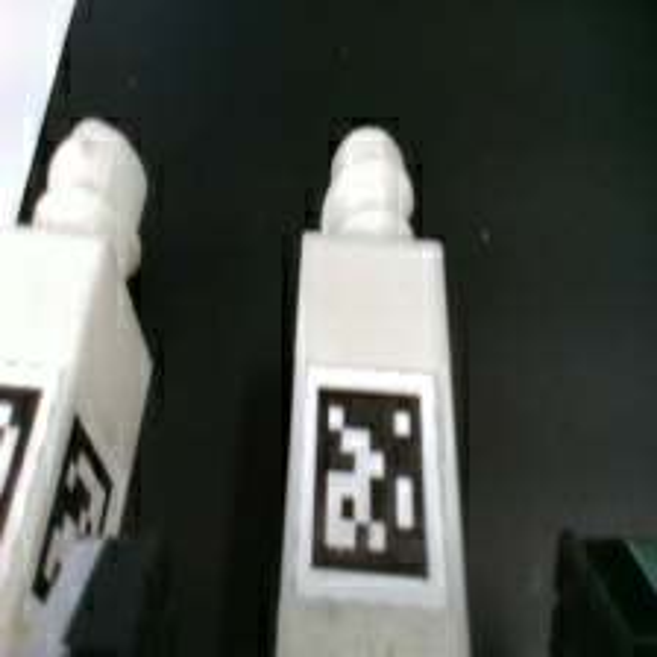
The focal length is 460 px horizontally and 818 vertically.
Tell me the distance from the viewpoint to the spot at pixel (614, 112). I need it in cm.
15.5
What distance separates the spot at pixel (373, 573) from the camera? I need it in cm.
7.5
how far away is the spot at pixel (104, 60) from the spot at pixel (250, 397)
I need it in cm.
9.4
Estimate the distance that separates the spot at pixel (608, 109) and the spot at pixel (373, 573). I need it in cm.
13.3
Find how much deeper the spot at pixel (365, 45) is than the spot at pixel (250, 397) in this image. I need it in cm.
4.6
